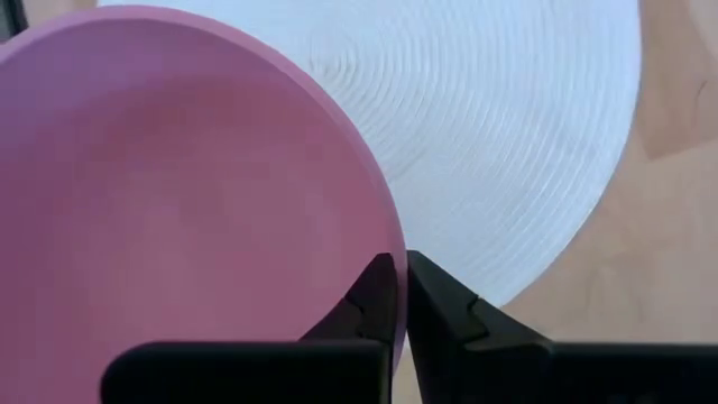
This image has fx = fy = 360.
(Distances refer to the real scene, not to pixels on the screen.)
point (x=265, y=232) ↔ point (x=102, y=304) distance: 7 centimeters
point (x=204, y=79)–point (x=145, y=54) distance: 2 centimeters
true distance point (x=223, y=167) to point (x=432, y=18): 16 centimeters
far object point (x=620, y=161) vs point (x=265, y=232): Point (x=620, y=161)
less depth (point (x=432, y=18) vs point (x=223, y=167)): Point (x=223, y=167)
